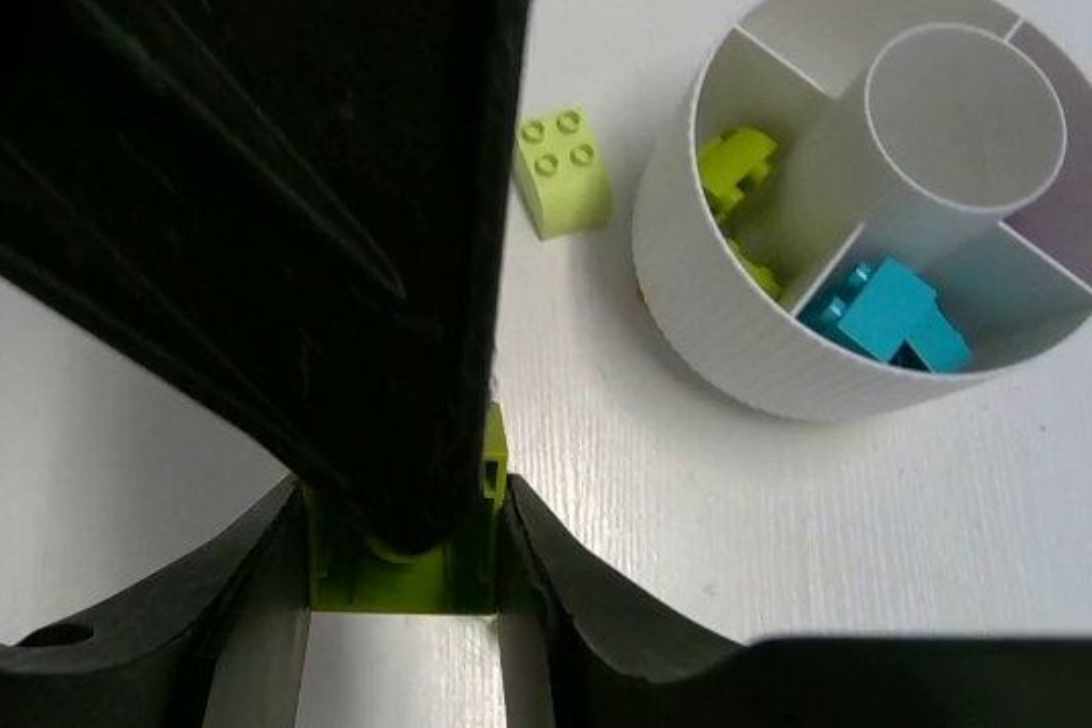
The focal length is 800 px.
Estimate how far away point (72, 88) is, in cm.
7.5
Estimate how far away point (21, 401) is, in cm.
31.3
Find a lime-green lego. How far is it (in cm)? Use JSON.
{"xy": [560, 173], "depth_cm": 33.0}
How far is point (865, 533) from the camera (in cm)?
32.1
